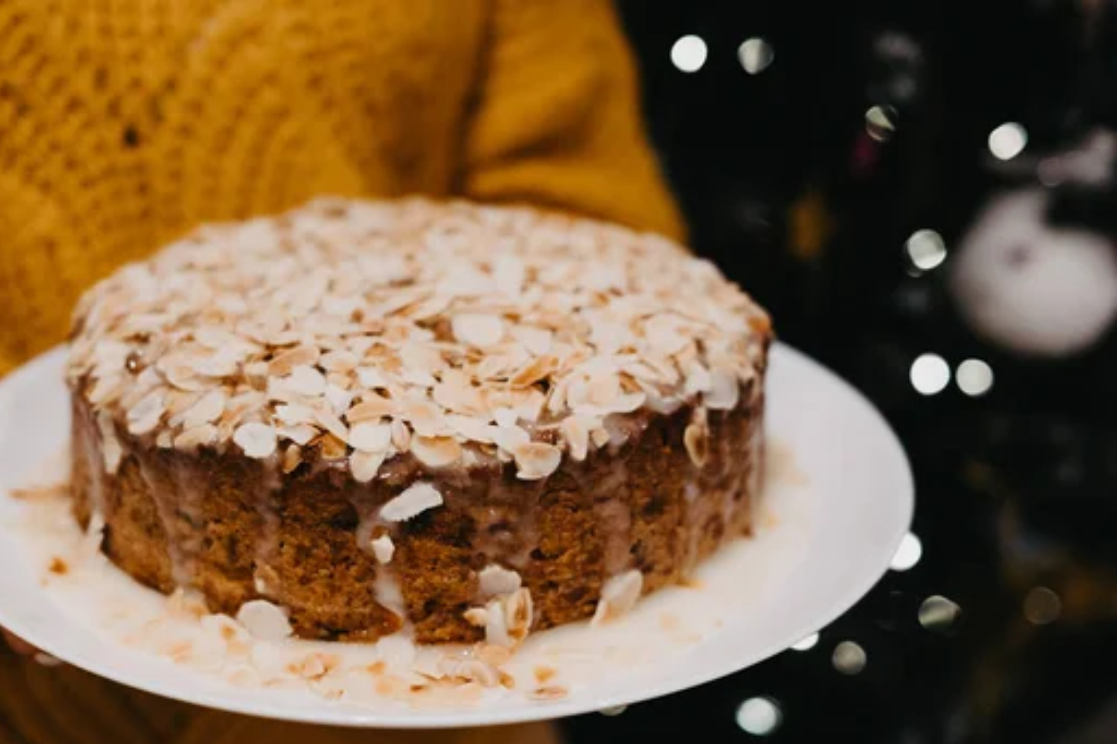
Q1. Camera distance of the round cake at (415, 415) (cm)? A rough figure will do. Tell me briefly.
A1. I'd estimate 52 centimeters.

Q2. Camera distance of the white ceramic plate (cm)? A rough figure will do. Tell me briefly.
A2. 50 centimeters.

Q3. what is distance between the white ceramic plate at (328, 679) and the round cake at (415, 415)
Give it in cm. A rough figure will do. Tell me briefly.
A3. My estimate is 8 centimeters.

